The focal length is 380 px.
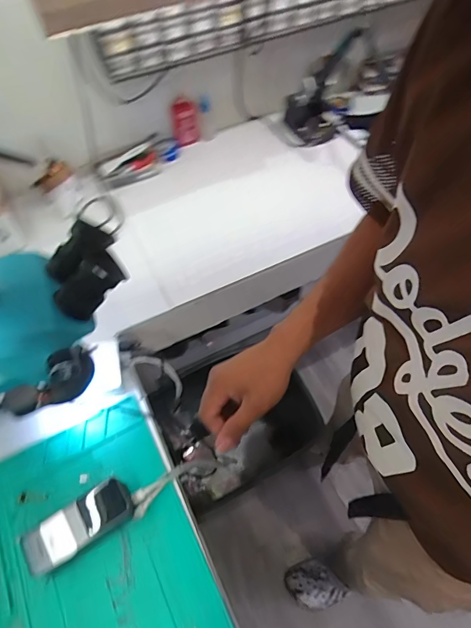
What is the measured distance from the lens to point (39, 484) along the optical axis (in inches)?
21.45

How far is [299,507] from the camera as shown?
124.8 centimetres

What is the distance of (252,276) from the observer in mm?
753

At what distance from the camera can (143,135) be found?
3.023ft

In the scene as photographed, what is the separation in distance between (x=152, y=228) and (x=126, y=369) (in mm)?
402

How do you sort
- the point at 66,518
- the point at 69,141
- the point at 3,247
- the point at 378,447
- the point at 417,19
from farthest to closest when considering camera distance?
the point at 417,19, the point at 69,141, the point at 3,247, the point at 66,518, the point at 378,447

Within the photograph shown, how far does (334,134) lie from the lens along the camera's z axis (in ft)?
3.21

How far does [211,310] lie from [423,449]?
1.733 ft

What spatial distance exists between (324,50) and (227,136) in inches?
12.23

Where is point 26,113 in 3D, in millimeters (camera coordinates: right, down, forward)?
(-394, -379, 720)

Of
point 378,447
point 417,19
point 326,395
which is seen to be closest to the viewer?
point 378,447

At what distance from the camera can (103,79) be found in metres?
0.70

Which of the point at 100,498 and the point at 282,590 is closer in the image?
the point at 100,498

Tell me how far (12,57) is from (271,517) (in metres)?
1.32

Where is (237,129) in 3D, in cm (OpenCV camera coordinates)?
(0.5, -49.5, 102.3)

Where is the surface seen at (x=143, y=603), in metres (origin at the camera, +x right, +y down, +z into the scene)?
(-0.113, 0.355, 0.467)

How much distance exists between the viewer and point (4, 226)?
73.3 centimetres

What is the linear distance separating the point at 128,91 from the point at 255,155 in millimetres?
387

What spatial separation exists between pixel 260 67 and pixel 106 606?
1.07m

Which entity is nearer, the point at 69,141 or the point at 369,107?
the point at 69,141

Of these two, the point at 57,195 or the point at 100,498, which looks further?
the point at 57,195

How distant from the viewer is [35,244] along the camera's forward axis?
31.45 inches

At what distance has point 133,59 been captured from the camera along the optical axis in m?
0.69
